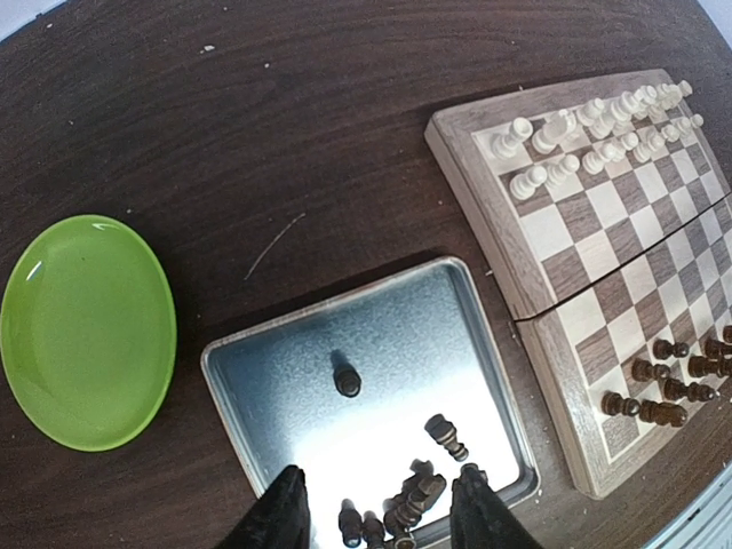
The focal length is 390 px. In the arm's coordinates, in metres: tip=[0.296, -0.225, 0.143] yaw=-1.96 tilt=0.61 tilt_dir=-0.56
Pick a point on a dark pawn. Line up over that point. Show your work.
Dark pawn: pixel (665, 349)
Where the gripper would land: (352, 412)
Gap right in the image: about 0.215 m
Gap up in the image: about 0.032 m
Image right, in the arm's axes = (cos(yaw), sin(yaw)) = (cos(-1.96), sin(-1.96)) = (-0.379, -0.925)
Image up, in the arm's axes = (-sin(yaw), cos(yaw)) = (0.925, -0.379)
Move = gap right * image right + gap up * image up = 0.215 * (-0.379, -0.925) + 0.032 * (0.925, -0.379) = (-0.052, -0.211) m
Target = tip + move = (0.296, -0.225) + (-0.052, -0.211) = (0.244, -0.436) m
Length of the move = sqrt((-0.052)^2 + (-0.211)^2) = 0.217 m
Lined up to begin with (within 0.02 m)? 0.217 >= 0.02, so no
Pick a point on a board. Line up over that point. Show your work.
Board: pixel (553, 243)
Where the gripper would land: (352, 412)
Gap right in the image: about 0.122 m
Gap up in the image: about 0.103 m
Image right, in the arm's axes = (cos(yaw), sin(yaw)) = (cos(-1.96), sin(-1.96)) = (-0.379, -0.925)
Image up, in the arm's axes = (-sin(yaw), cos(yaw)) = (0.925, -0.379)
Move = gap right * image right + gap up * image up = 0.122 * (-0.379, -0.925) + 0.103 * (0.925, -0.379) = (0.049, -0.152) m
Target = tip + move = (0.296, -0.225) + (0.049, -0.152) = (0.345, -0.377) m
Length of the move = sqrt(0.049^2 + (-0.152)^2) = 0.160 m
Lined up to begin with (within 0.02 m)? 0.160 >= 0.02, so no
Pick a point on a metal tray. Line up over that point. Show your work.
Metal tray: pixel (413, 331)
Where the gripper would land: (352, 412)
Gap right in the image: about 0.036 m
Gap up in the image: about 0.050 m
Image right, in the arm's axes = (cos(yaw), sin(yaw)) = (cos(-1.96), sin(-1.96)) = (-0.379, -0.925)
Image up, in the arm's axes = (-sin(yaw), cos(yaw)) = (0.925, -0.379)
Move = gap right * image right + gap up * image up = 0.036 * (-0.379, -0.925) + 0.050 * (0.925, -0.379) = (0.033, -0.052) m
Target = tip + move = (0.296, -0.225) + (0.033, -0.052) = (0.329, -0.277) m
Length of the move = sqrt(0.033^2 + (-0.052)^2) = 0.062 m
Lined up to begin with (within 0.02 m)? 0.062 >= 0.02, so no
